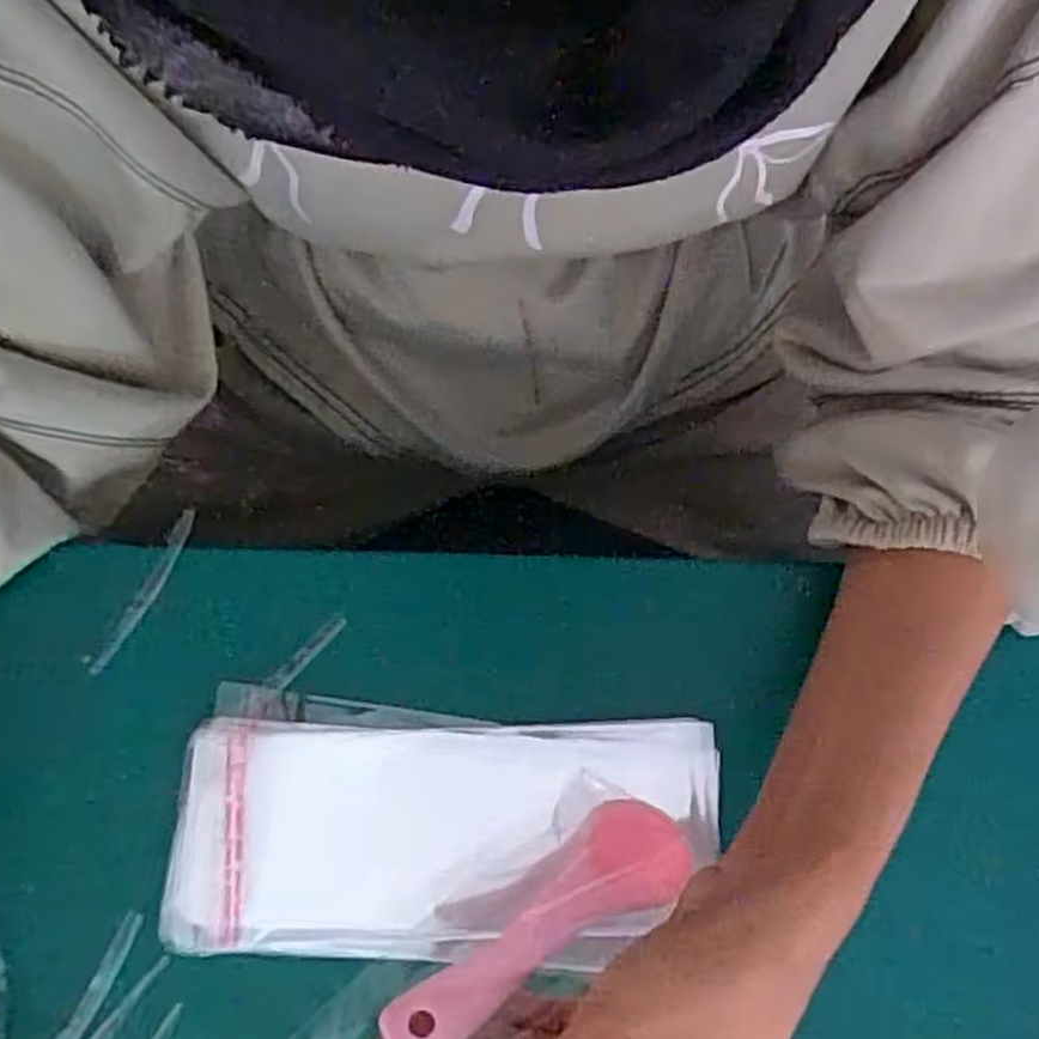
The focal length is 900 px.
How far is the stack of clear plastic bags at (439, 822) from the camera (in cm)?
32.8
